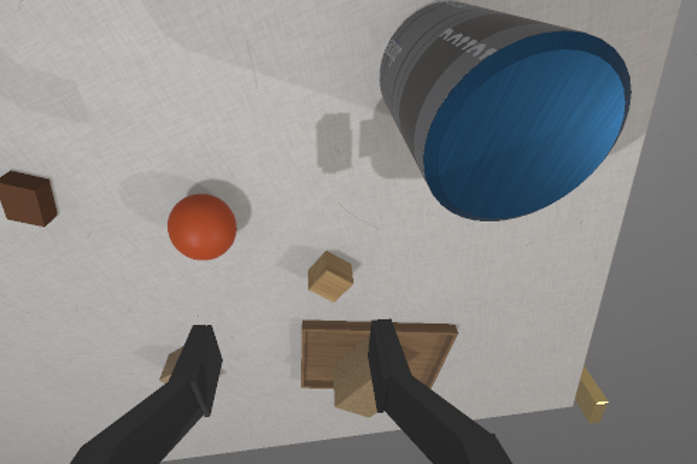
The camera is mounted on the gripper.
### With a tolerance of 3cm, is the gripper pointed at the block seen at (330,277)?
no

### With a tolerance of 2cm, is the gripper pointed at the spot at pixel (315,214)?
no

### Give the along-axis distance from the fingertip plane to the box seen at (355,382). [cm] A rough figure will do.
That'd be 11cm.

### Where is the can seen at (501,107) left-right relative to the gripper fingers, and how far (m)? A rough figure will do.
Approximately 0.07m to the right.

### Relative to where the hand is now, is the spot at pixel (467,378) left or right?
It's right for the spot at pixel (467,378).

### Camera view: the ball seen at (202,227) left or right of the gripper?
Going by the photo, left.

